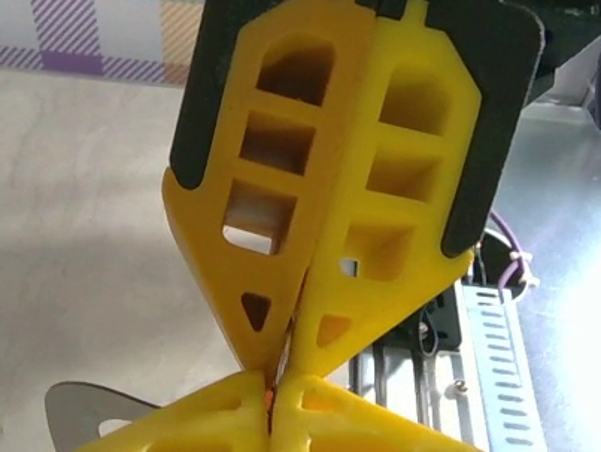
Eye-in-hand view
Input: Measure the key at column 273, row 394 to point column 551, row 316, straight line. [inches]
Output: 19.1 inches
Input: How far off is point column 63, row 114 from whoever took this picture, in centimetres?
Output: 65.4 centimetres
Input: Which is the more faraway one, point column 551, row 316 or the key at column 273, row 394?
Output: point column 551, row 316
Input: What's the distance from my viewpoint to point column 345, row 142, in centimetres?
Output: 8.8 centimetres
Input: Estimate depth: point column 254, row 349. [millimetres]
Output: 93 millimetres
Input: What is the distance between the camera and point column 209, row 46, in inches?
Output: 3.4 inches
